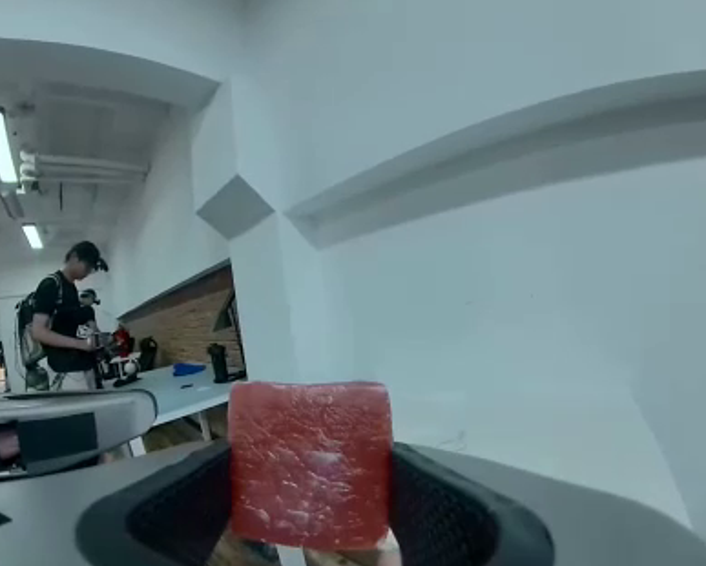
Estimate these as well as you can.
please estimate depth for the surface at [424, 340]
Roughly 0.881 meters.
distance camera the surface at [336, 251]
Roughly 1.081 meters.
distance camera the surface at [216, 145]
Roughly 0.995 meters.
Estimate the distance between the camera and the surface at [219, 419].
Roughly 1.953 meters.
